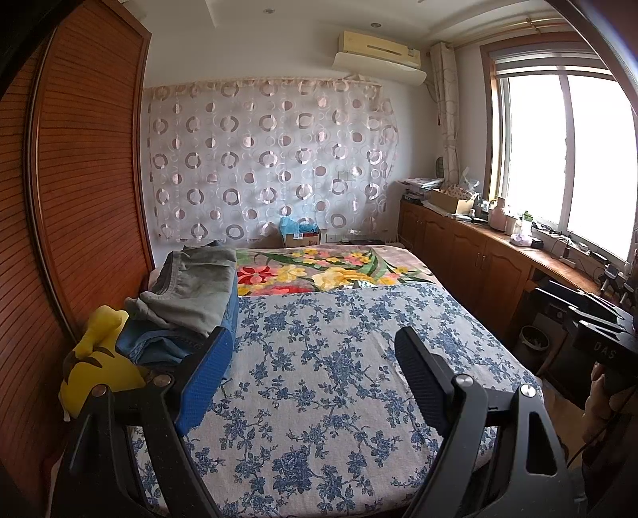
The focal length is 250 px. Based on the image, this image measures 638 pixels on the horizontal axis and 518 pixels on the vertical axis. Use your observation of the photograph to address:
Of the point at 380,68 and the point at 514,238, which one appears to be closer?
the point at 514,238

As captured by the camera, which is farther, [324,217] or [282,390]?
[324,217]

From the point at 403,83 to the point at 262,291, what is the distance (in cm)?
222.2

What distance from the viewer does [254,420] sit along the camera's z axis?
0.900 feet

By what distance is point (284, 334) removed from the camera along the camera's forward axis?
445 millimetres

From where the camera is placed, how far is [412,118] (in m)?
1.87

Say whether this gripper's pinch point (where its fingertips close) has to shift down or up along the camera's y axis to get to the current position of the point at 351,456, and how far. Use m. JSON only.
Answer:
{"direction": "down", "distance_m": 0.191}

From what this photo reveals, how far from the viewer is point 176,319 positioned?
28.6 centimetres

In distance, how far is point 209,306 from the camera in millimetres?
321

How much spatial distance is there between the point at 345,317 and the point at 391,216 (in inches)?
76.82

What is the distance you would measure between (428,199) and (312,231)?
104.6 cm

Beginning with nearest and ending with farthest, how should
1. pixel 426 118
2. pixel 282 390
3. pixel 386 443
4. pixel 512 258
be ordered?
pixel 386 443 → pixel 282 390 → pixel 512 258 → pixel 426 118

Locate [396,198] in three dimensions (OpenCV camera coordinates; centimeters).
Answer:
(78.7, -65.1, 216.4)

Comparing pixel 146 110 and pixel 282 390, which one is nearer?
pixel 282 390

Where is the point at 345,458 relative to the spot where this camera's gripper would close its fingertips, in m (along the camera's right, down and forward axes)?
(0.040, 0.192, 0.097)

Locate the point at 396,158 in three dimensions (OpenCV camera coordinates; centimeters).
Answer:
(76.7, -100.0, 201.2)

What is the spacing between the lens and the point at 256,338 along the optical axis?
42.8 centimetres

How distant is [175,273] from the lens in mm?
362

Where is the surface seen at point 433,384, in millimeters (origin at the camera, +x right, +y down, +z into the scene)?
(46, 45, 79)

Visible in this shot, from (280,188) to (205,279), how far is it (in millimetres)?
1749

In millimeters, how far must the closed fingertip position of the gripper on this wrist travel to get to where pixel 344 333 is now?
336

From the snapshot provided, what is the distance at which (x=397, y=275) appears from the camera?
1.26m

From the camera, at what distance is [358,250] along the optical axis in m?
1.56

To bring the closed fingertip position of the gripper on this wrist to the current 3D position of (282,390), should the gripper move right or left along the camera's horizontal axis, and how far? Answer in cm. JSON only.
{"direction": "left", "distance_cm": 4.3}

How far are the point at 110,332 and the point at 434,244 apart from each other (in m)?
2.04

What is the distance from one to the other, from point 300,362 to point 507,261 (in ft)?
4.55

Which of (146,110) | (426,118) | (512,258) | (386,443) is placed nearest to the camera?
(386,443)
